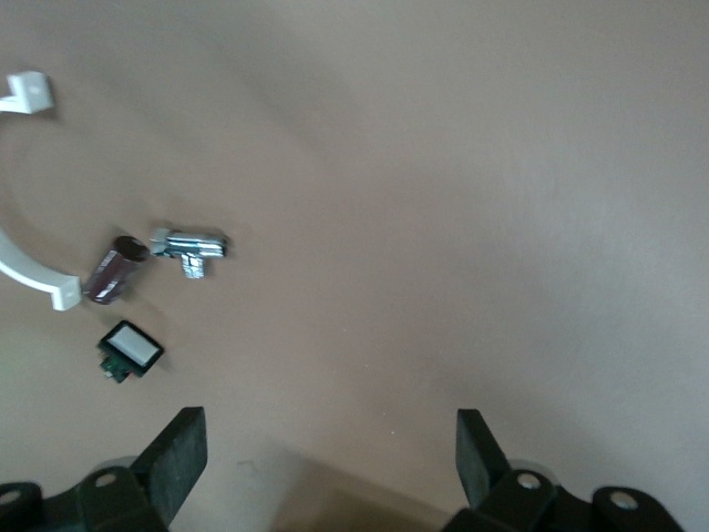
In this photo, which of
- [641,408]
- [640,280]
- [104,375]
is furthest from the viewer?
[104,375]

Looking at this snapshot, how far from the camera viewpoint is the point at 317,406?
0.430 m

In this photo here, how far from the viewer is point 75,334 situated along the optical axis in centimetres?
42.7

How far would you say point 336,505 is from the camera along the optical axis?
1.609 feet

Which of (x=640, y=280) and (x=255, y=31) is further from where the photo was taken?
(x=640, y=280)

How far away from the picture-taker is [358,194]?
1.097 ft

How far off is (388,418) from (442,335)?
0.111 m

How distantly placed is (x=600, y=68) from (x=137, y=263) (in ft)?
1.240

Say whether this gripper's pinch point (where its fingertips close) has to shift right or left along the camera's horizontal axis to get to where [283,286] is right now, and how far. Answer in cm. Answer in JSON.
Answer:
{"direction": "left", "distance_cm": 5.5}

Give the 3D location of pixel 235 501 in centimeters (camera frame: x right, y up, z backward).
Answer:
(-14.6, -27.5, -50.7)

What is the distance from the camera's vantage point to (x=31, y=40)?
0.315 meters

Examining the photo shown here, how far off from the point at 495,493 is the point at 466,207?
25.3 cm

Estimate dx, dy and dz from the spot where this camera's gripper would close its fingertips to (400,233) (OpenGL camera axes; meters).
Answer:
(0.044, 0.092, -0.180)

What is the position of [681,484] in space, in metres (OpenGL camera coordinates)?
(0.318, -0.211, -0.419)

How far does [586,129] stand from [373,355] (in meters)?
0.249

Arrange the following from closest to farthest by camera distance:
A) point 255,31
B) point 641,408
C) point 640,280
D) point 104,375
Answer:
point 255,31, point 640,280, point 641,408, point 104,375

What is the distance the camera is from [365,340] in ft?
1.282

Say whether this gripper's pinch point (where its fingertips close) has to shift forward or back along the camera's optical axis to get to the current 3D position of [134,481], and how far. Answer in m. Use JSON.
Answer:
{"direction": "back", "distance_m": 0.061}

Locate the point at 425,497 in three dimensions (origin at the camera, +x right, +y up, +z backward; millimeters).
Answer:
(74, -248, -468)

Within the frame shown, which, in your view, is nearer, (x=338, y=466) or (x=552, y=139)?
(x=552, y=139)

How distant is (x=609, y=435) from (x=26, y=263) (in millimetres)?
566

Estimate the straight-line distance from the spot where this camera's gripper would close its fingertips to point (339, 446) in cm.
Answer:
31.1

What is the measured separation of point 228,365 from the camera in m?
0.421

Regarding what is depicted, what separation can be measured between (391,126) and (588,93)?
134 mm

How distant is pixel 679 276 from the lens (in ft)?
1.090

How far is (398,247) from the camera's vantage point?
0.350 m
